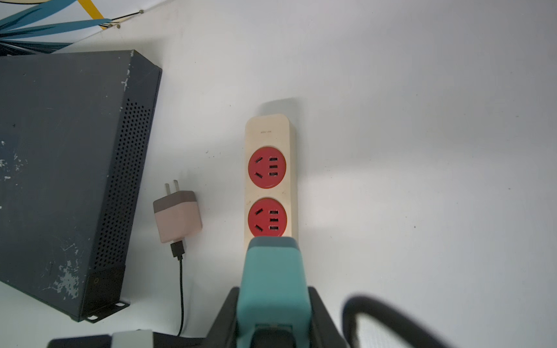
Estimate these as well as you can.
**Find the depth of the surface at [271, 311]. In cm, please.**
7.1 cm

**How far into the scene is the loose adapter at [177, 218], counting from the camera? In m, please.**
0.228 m

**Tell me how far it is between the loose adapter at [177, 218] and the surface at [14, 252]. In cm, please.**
23.3 cm

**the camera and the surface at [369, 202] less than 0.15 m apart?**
No

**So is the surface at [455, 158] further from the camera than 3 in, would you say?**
Yes

